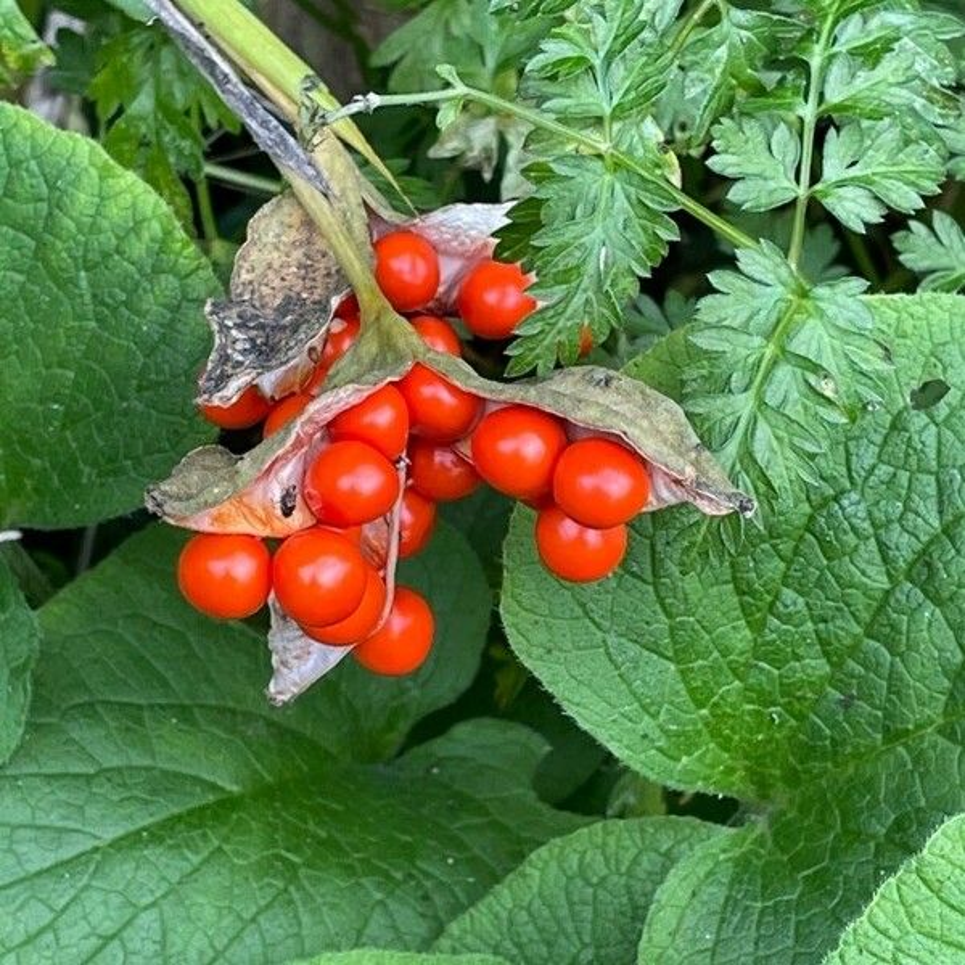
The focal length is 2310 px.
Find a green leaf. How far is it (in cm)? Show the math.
Location: (777, 367)
Opposite edges: (758, 492), (793, 271)
Size in pixels = √((793 - 758)² + (492 - 271)²) = 224 px
True size ≈ 2.3 cm
Depth = focal length × true size / size in pixels = 2310 × 2.3 / 224 = 23.7 cm
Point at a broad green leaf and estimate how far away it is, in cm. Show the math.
Location: (578, 895)
Opposite edges: (439, 949), (719, 827)
Size in pixels = √((719 - 439)² + (949 - 827)²) = 305 px
True size ≈ 3.5 cm
Depth = focal length × true size / size in pixels = 2310 × 3.5 / 305 = 26.5 cm
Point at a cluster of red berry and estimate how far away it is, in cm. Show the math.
Location: (430, 476)
Opposite edges: (211, 615), (526, 406)
Size in pixels = √((526 - 211)² + (615 - 406)²) = 378 px
True size ≈ 3.7 cm
Depth = focal length × true size / size in pixels = 2310 × 3.7 / 378 = 22.6 cm
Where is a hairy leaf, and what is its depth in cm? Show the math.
Location: (787, 666)
Opposite edges: (690, 960), (907, 299)
Size in pixels = √((907 - 690)² + (960 - 299)²) = 696 px
True size ≈ 7.7 cm
Depth = focal length × true size / size in pixels = 2310 × 7.7 / 696 = 25.6 cm
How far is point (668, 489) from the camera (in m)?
0.23
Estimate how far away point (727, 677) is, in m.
0.26
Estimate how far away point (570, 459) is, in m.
0.22
